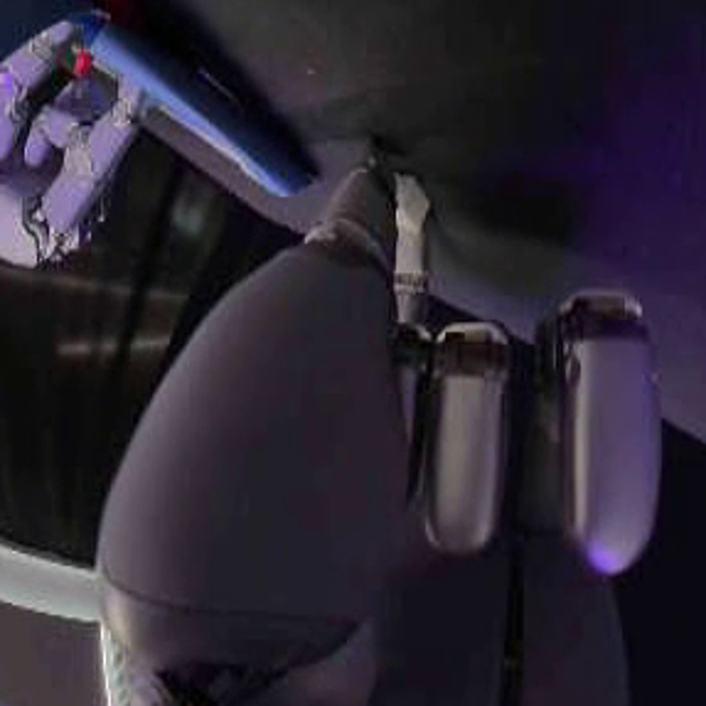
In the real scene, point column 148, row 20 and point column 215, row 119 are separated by 1.8 in, point to point.
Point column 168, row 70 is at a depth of 3.9 in.
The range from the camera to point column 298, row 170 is 6.9 in.
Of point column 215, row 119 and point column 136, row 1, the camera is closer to point column 136, row 1.
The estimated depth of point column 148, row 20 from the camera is 3.5 in.
